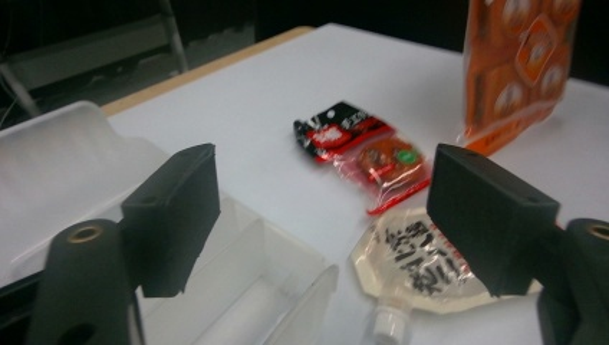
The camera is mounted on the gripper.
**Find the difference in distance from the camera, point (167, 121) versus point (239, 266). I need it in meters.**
Approximately 0.185 m.

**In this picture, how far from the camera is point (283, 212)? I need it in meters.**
It's 0.275 m away.

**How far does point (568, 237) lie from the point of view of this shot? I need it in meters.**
Maybe 0.062 m.

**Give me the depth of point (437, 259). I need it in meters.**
It's about 0.222 m away.

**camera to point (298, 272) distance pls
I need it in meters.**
Looks like 0.202 m.

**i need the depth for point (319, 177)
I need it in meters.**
That's 0.308 m.

